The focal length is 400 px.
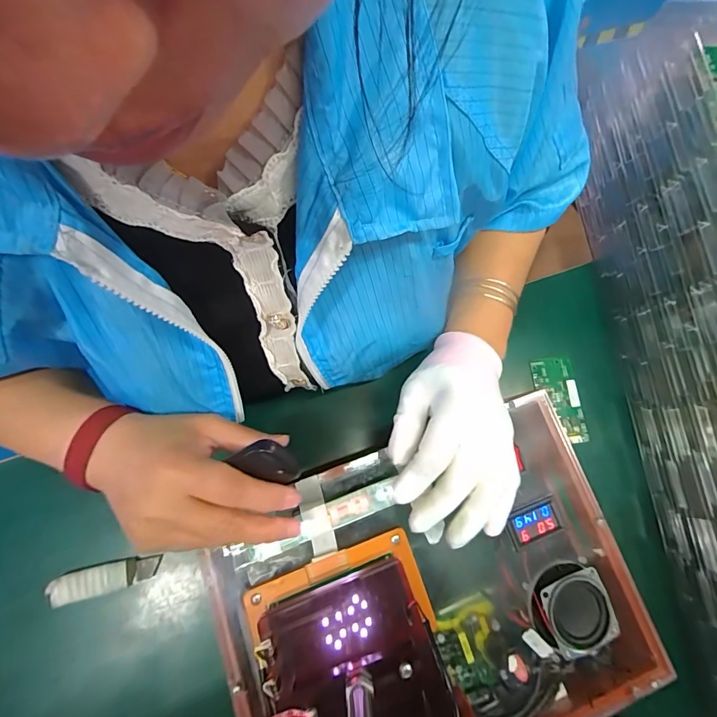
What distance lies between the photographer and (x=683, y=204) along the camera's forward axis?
33.1cm

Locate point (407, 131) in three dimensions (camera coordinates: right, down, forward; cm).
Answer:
(2.3, -10.5, 17.8)

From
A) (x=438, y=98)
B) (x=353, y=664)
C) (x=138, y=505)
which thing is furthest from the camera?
(x=353, y=664)

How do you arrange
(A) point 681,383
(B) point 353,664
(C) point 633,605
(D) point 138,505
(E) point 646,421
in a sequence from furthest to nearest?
(E) point 646,421 → (A) point 681,383 → (C) point 633,605 → (B) point 353,664 → (D) point 138,505

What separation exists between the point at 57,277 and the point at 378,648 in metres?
0.30

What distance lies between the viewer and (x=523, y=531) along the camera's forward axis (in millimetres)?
319

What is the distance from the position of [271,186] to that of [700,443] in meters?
0.41

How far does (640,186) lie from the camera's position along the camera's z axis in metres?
0.38

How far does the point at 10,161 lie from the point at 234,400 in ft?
0.59

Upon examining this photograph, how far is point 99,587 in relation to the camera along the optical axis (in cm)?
36.8

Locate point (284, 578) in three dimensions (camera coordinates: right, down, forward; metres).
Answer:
(-0.052, 0.158, 0.297)

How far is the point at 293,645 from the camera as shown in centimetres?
27.7

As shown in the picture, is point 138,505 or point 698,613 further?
point 698,613

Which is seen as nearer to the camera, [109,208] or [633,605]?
[109,208]

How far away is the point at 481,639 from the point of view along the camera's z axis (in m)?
0.35

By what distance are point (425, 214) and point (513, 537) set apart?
0.26 metres

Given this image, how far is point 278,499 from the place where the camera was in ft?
0.83

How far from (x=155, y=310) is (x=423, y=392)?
18.0 centimetres

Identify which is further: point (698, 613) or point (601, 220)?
point (601, 220)

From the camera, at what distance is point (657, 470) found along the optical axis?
391 millimetres

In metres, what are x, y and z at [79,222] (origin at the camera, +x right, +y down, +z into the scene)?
(-0.122, -0.060, 0.179)

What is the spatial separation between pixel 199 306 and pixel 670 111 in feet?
1.42

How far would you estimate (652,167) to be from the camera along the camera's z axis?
360mm
